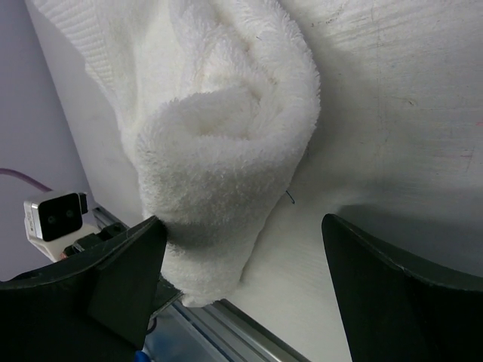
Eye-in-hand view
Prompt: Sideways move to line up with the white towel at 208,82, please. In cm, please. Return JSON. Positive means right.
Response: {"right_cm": -1.7}

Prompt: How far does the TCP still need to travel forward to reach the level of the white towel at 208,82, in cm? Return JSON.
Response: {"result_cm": 4.6}

